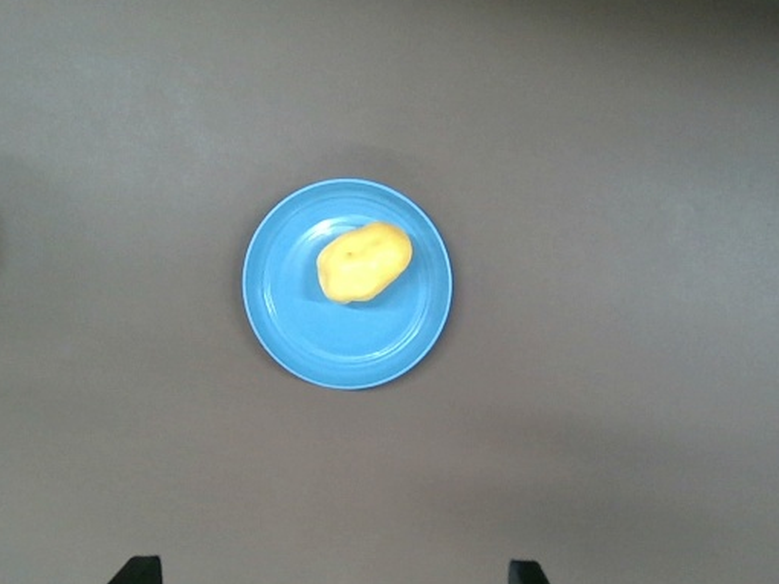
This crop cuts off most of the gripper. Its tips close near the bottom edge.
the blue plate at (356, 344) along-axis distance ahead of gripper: 43 centimeters.
